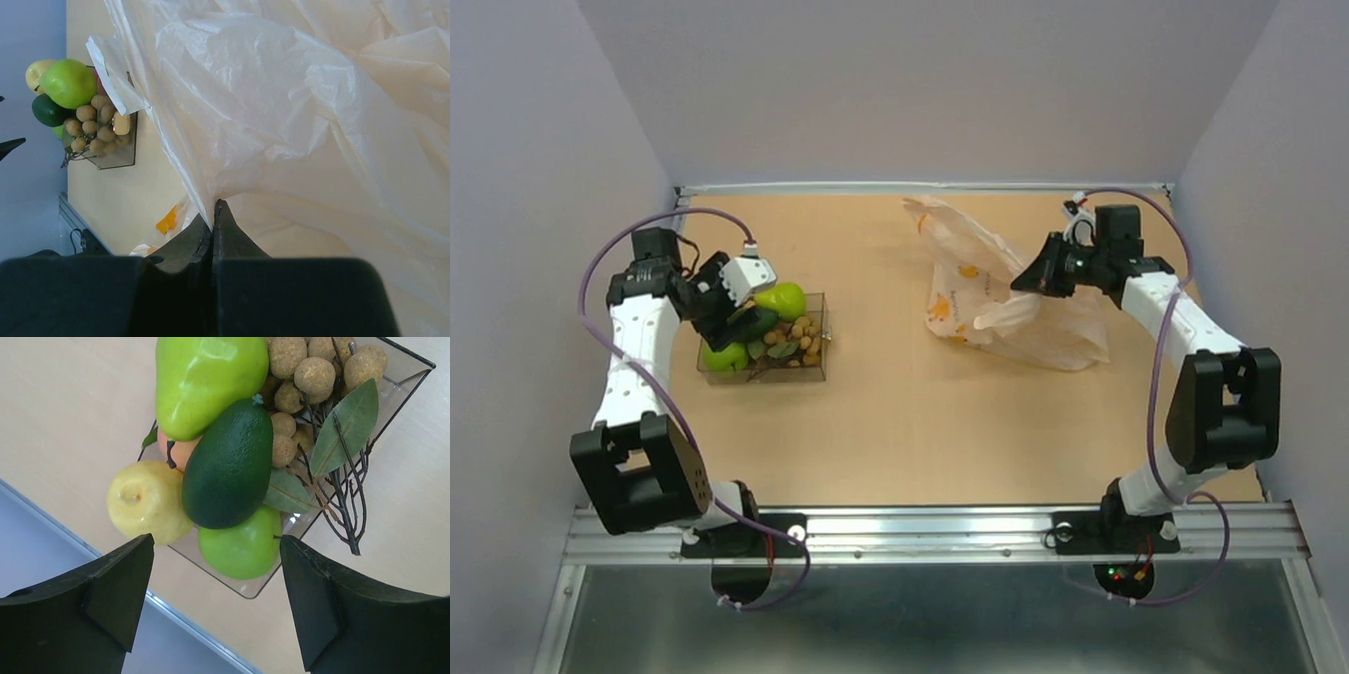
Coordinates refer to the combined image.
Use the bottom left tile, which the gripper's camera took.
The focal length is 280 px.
Q1. Work out how far the gripper fingertips are from the avocado near <229, 467>.
A1. 46 millimeters

Q2. From the wrist camera view, is the yellow apple near <144, 502> on the gripper's left side? Reply YES or NO.
A2. YES

Q3. Can you confirm the jaws are lined up with the leaf near <345, 425> to within 40 millimeters? Reply YES or NO.
A3. NO

Q4. How long is a straight line from the fingertips to the green apple near <239, 548>?
A4. 81 millimeters

Q5. How far in front of the tool tip does the yellow apple near <144, 502> sit along the gripper's axis, ignoring sideways offset?
A5. 52 millimeters

Q6. Fingertips to the pear near <204, 379>: how far?
A6. 96 millimeters

Q7. Is the leaf near <345, 425> beyond where the jaws end up after a 200 millimeters advance along their pointing direction? Reply YES or NO.
A7. NO

